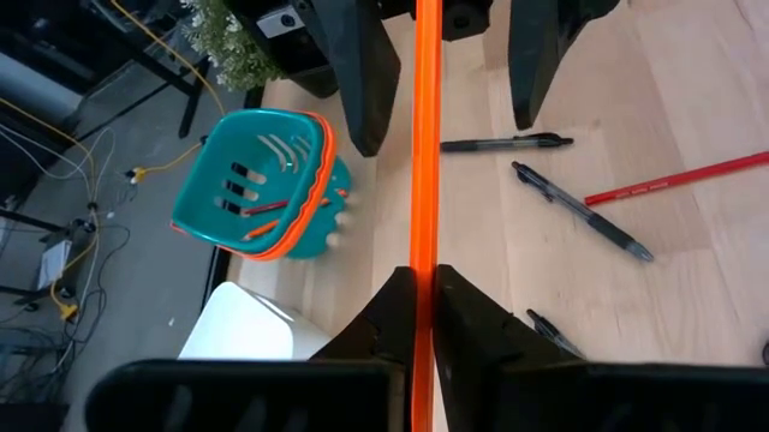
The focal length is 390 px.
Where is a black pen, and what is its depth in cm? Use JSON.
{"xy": [530, 175], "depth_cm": 35.0}
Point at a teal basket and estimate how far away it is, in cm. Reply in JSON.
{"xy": [257, 163], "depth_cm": 56.7}
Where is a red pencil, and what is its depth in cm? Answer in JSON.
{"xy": [727, 167], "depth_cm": 27.7}
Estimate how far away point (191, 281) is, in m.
2.157
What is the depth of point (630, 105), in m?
0.333
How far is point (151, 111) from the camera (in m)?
3.480
